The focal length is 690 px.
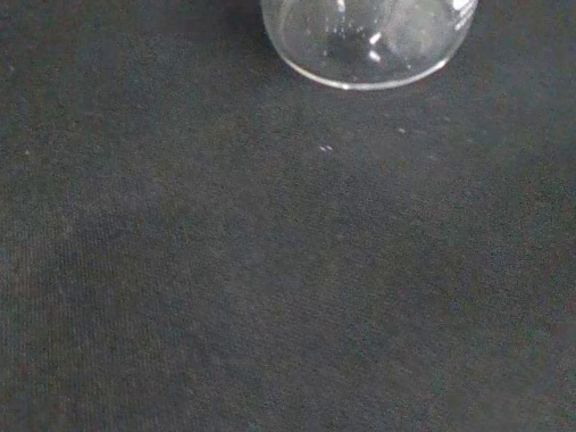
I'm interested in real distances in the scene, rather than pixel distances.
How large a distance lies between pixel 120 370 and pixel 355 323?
43 mm

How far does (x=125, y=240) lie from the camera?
140 millimetres

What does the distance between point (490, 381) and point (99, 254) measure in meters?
0.078

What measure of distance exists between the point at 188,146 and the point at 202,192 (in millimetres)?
14

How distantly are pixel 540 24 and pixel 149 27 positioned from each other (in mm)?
98

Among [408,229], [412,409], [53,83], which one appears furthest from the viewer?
[53,83]

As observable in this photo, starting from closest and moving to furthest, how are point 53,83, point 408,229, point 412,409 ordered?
1. point 412,409
2. point 408,229
3. point 53,83

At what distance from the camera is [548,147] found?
152 millimetres

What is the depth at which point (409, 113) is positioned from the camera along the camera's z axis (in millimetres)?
159

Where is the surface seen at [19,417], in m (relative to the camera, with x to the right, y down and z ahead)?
(-0.046, 0.035, 0.118)

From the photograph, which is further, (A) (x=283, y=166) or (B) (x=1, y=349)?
(A) (x=283, y=166)

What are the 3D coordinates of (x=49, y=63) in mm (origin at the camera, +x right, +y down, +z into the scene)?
(-59, -38, 173)

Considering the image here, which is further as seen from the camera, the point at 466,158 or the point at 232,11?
the point at 232,11

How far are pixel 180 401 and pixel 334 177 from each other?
0.057 metres

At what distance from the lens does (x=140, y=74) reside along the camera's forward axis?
17.0 centimetres

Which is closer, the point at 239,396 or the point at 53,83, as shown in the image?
the point at 239,396

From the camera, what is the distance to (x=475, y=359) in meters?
0.123

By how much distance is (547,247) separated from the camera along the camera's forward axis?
137mm

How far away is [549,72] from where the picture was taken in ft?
0.545

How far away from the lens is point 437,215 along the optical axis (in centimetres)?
14.2

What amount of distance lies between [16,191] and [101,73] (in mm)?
39

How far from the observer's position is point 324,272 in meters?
0.134

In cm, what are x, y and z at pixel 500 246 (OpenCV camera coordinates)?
(4.1, 0.6, 13.7)
